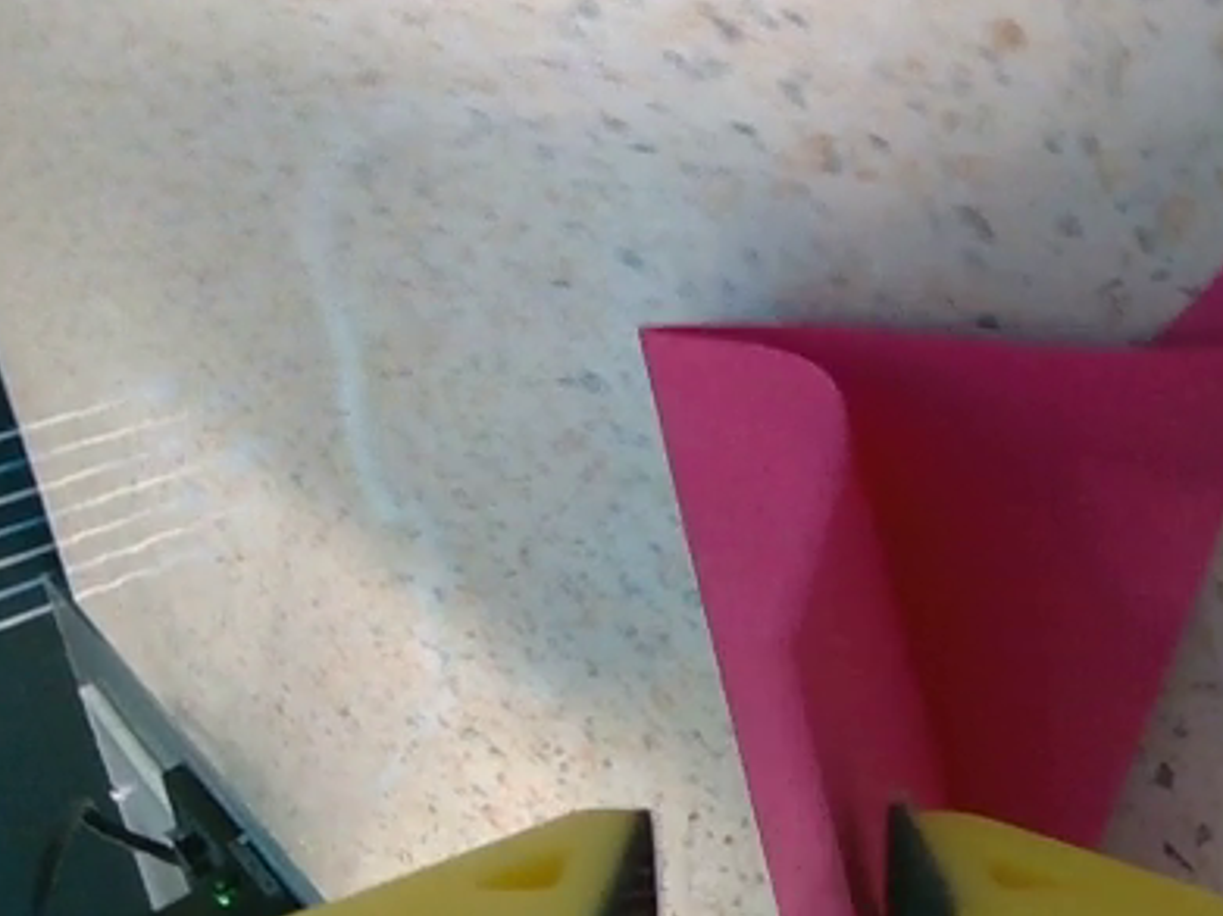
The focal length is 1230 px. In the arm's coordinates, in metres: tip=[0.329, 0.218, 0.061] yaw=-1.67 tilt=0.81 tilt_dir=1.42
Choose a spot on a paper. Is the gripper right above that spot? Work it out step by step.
Paper: at (955, 529)
Going straight down, the gripper lands at: (1133, 610)
Offset right in the image ~ -0.021 m
Offset up in the image ~ 0.002 m
Image right, in the arm's axes = (cos(yaw), sin(yaw)) = (cos(-1.67), sin(-1.67)) = (-0.099, -0.995)
Image up, in the arm's axes = (-sin(yaw), cos(yaw)) = (0.995, -0.099)
Move = offset right * image right + offset up * image up = -0.021 * (-0.099, -0.995) + 0.002 * (0.995, -0.099) = (0.004, 0.021) m
Goal = tip + move = (0.329, 0.218) + (0.004, 0.021) = (0.333, 0.239) m
Length of the move = sqrt(0.004**2 + 0.021**2) = 0.021 m
Lined up (within 0.02 m)? 0.021 >= 0.02, so no
